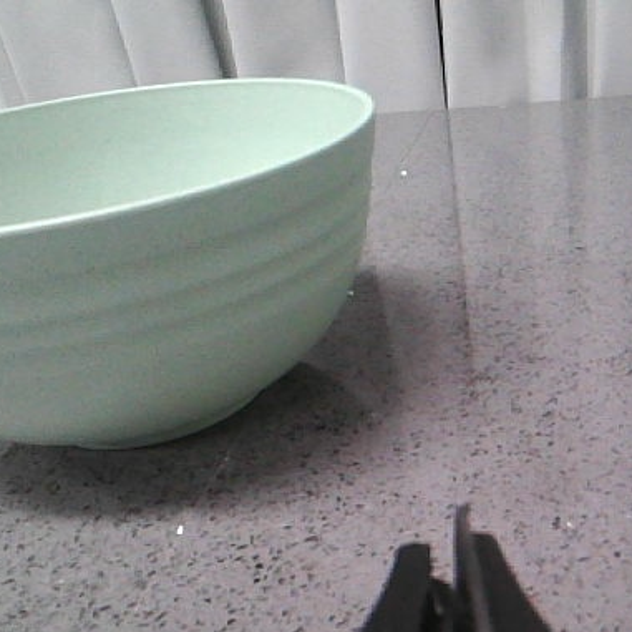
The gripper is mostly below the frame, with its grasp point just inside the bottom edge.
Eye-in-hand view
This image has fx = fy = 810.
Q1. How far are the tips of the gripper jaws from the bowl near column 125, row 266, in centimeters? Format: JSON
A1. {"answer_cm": 13.4}

